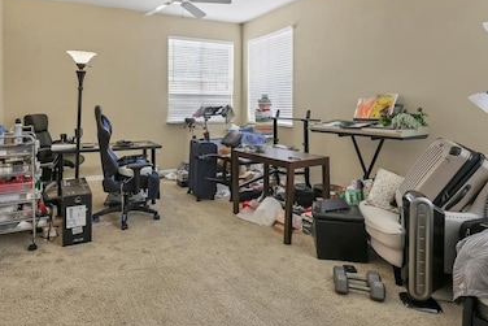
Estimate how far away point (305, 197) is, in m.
3.623
